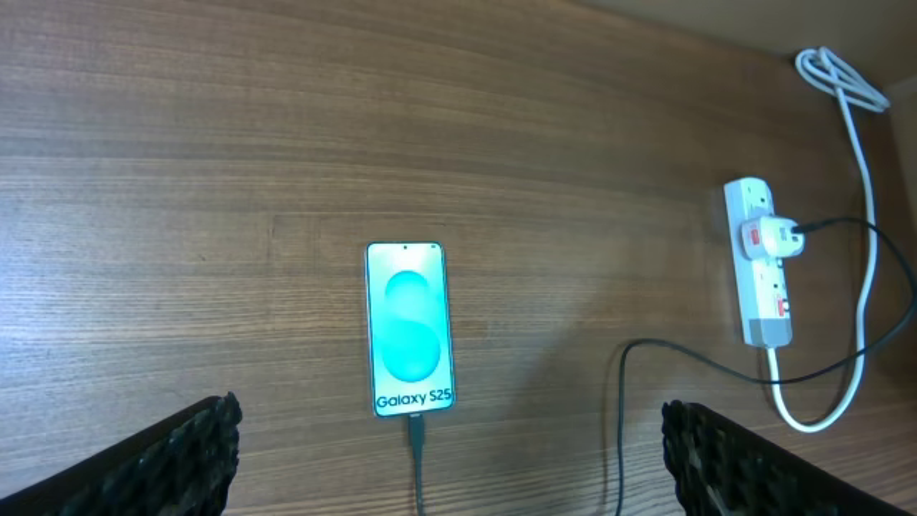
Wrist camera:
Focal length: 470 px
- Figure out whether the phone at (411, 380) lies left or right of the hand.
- Left.
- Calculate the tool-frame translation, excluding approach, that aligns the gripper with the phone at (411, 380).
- 3.9 centimetres to the left, 19.0 centimetres down.
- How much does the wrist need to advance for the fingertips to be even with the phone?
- Approximately 23.3 centimetres.
